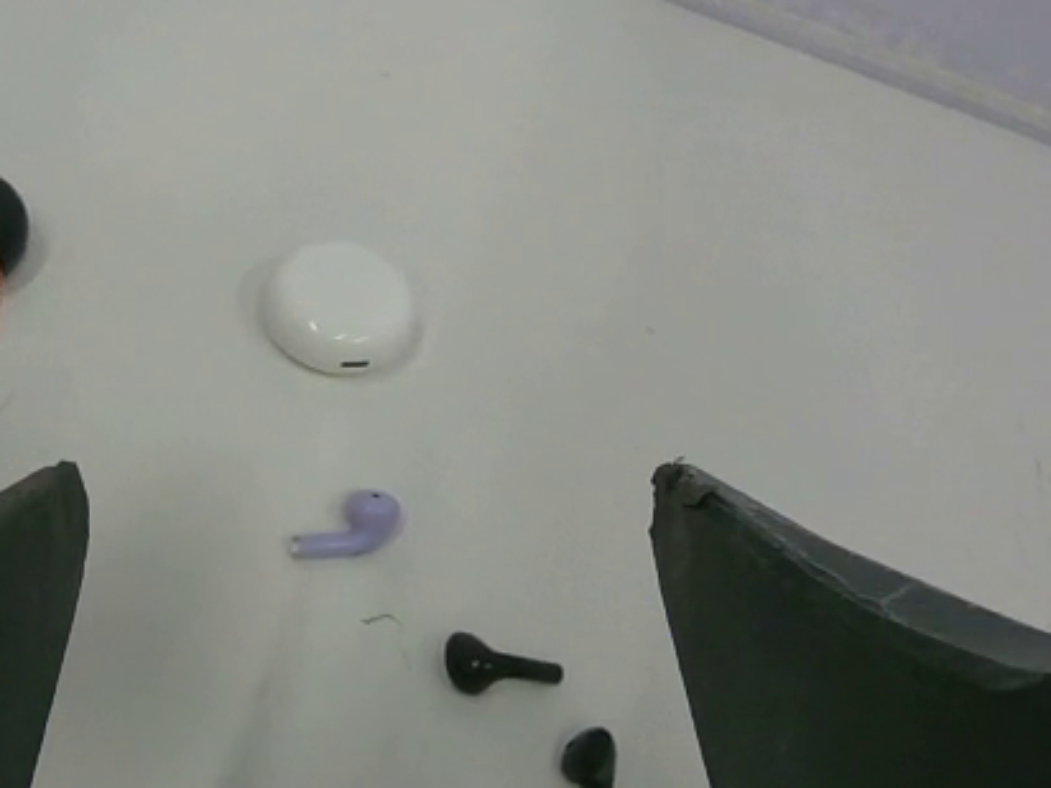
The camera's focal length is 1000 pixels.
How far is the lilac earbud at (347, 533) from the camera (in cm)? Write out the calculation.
Actual size ≈ 2.8 cm
Opposite edges: (312, 560), (394, 500)
Size in the image = √((394 − 312)² + (560 − 500)²) = 102 px
Distance = focal length × actual size / size in the image = 1000 × 2.8 / 102 = 27.5 cm
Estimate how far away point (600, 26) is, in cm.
49.1
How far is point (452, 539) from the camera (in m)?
0.286
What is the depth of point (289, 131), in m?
0.387
